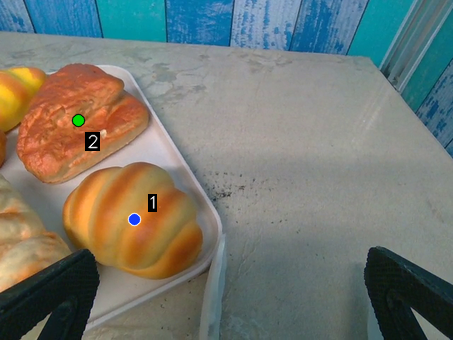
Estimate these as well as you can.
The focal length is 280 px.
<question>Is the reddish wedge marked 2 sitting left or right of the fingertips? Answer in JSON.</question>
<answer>{"answer": "left"}</answer>
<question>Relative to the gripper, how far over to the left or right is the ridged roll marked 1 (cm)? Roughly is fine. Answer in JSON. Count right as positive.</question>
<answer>{"right_cm": -5}</answer>
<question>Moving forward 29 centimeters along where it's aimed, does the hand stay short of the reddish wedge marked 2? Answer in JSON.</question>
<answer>{"answer": false}</answer>
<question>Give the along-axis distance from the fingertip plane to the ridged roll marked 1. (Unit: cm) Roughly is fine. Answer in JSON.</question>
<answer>{"answer_cm": 5}</answer>
